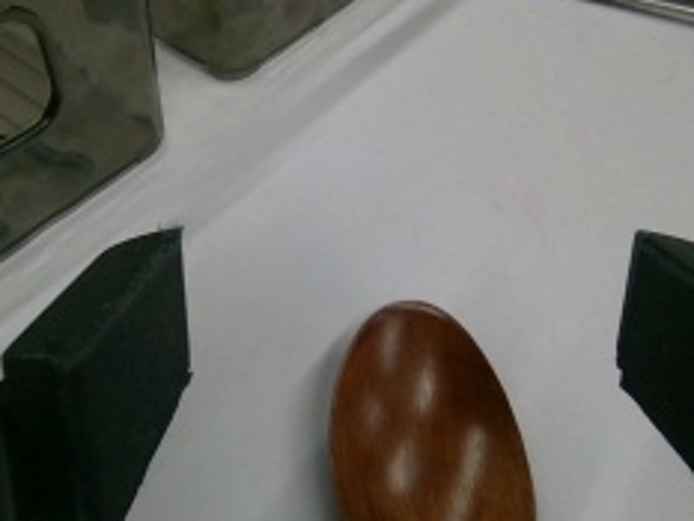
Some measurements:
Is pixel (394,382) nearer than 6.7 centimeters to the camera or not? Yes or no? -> no
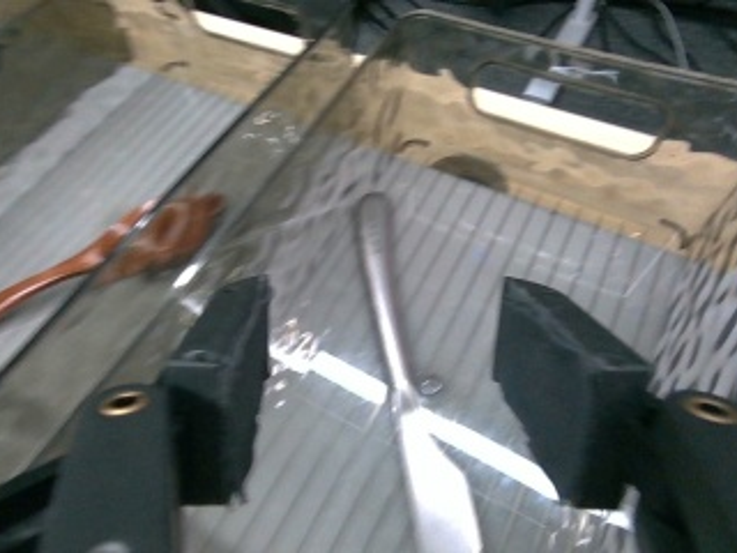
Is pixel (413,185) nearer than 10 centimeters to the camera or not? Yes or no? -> no
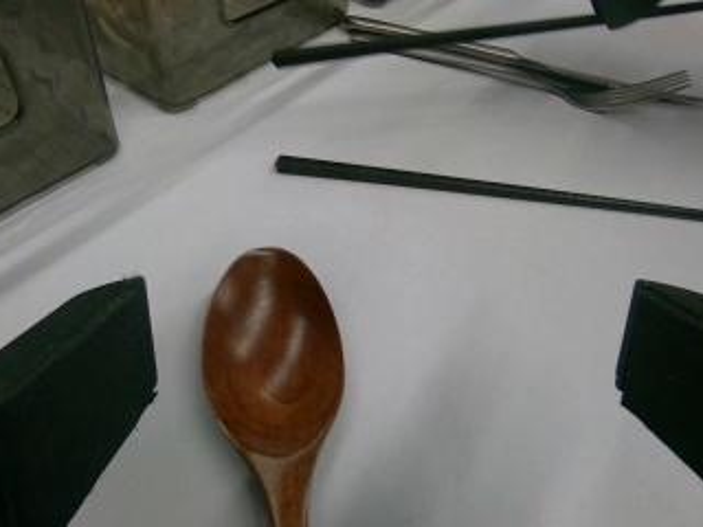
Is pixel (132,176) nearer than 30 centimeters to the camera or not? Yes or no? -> yes
